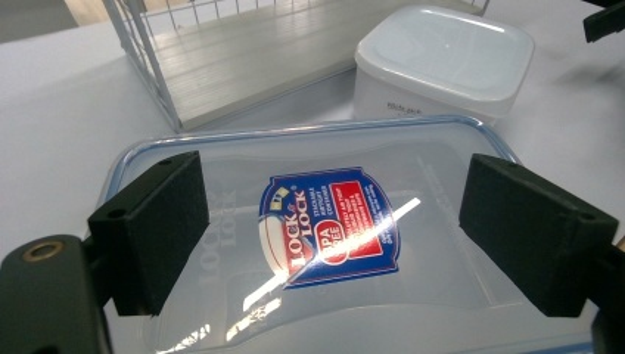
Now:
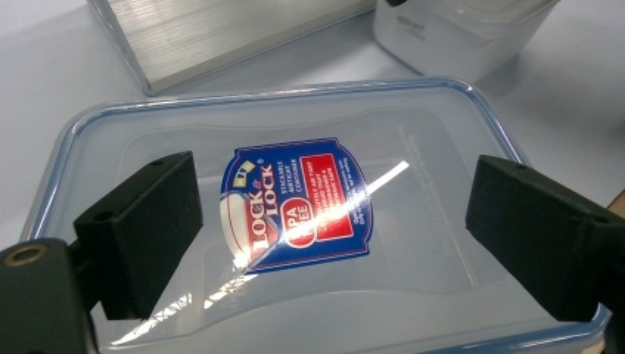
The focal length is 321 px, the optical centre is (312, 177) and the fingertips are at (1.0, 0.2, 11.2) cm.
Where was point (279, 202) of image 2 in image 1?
[312, 224]
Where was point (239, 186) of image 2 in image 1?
[275, 209]
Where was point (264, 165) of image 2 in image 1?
[297, 191]
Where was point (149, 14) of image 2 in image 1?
[181, 62]
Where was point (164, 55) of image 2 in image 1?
[195, 97]
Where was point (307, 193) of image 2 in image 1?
[338, 216]
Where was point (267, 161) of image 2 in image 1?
[300, 187]
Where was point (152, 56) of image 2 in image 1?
[184, 99]
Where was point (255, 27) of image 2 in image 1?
[276, 73]
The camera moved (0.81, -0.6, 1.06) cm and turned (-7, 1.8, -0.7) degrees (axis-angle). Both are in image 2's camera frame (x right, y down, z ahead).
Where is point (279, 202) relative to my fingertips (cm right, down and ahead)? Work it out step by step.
Same point in image 1: (312, 224)
Lens distortion: small
Without the rotation = (312, 224) rotated by (7, -1.8, 0.7) degrees = (302, 184)
Shift in x = 302 − 279 = 23 px
Pixels from centre = 302 − 312 = -10 px
Depth = (focal length × move right − pixels from centre × move ahead) ÷ shift = (321 × 0.81 − (-10) × 1.06) ÷ 23 = (260.01 − (-10.6)) ÷ 23 = 270.61 ÷ 23 = 11.8 cm
Right of the camera = (x − centre x) × depth ÷ focal length = (279 − 312) × 11.8 ÷ 321 = -1.2 cm
Down from the camera = (y − centre y) × depth ÷ focal length = (202 − 177) × 11.8 ÷ 321 = 0.9 cm
Offset = (right, down, depth) − fingertips = (-1.2, 0.9, 11.8) − (1.0, 0.2, 11.2) = (-2.2, 0.7, 0.6) cm
Between the fingers? maybe
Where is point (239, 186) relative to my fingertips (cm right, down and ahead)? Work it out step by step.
Same point in image 1: (275, 209)
Lens distortion: small
Without the rotation = (275, 209) rotated by (7, -1.8, 0.7) degrees = (265, 169)
Shift in x = 265 − 239 = 26 px
Pixels from centre = 265 − 312 = -47 px
Depth = (focal length × move right − pixels from centre × move ahead) ÷ shift = (321 × 0.81 − (-47) × 1.06) ÷ 26 = (260.01 − (-49.82)) ÷ 26 = 309.83 ÷ 26 = 11.9 cm
Right of the camera = (x − centre x) × depth ÷ focal length = (239 − 312) × 11.9 ÷ 321 = -2.7 cm
Down from the camera = (y − centre y) × depth ÷ focal length = (186 − 177) × 11.9 ÷ 321 = 0.3 cm
Offset = (right, down, depth) − fingertips = (-2.7, 0.3, 11.9) − (1.0, 0.2, 11.2) = (-3.7, 0.1, 0.7) cm
Between the fingers? maybe
